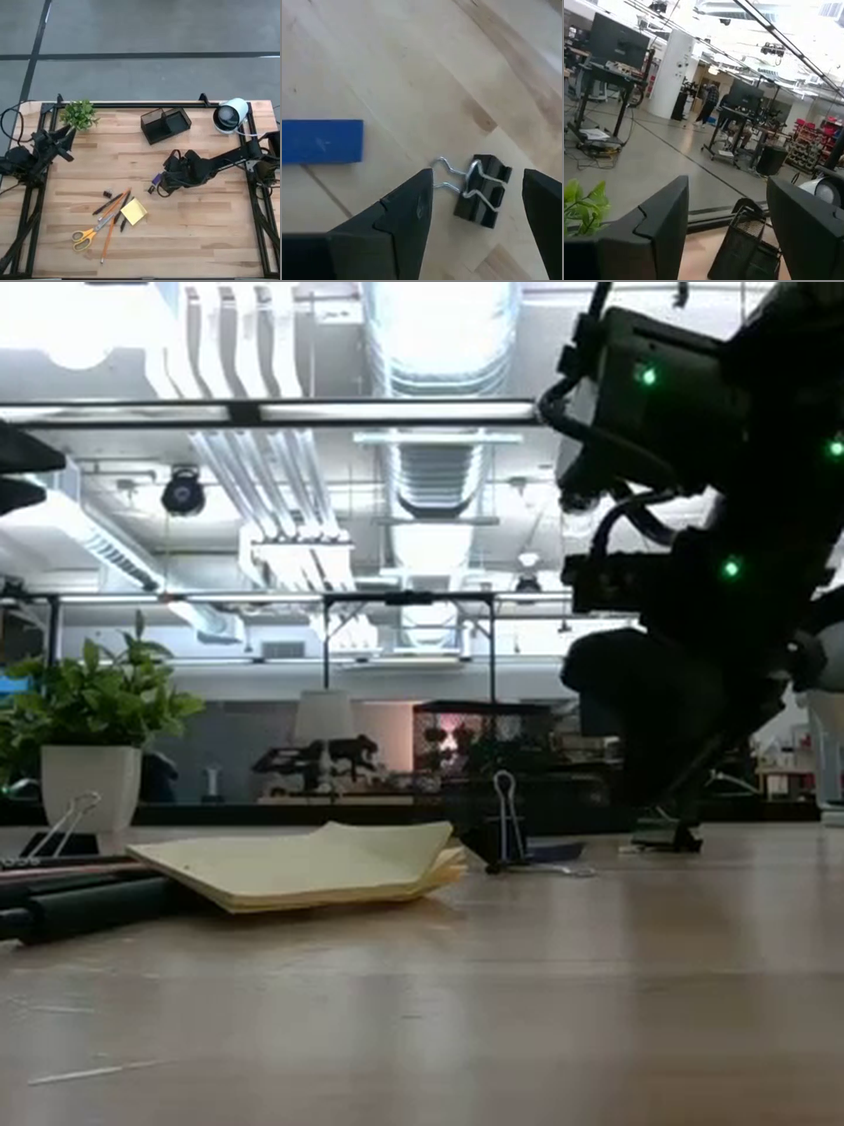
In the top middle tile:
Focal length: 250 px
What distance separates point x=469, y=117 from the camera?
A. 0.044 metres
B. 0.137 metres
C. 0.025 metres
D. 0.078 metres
B. 0.137 metres
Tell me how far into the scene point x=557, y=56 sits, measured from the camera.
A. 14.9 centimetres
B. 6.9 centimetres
A. 14.9 centimetres
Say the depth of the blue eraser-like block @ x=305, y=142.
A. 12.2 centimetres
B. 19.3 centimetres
A. 12.2 centimetres
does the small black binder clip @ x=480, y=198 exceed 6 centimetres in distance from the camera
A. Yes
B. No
A. Yes
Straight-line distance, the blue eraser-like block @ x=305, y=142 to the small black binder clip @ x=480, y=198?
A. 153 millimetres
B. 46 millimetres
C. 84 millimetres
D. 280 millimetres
C. 84 millimetres
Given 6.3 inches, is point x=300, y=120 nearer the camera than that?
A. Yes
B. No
A. Yes
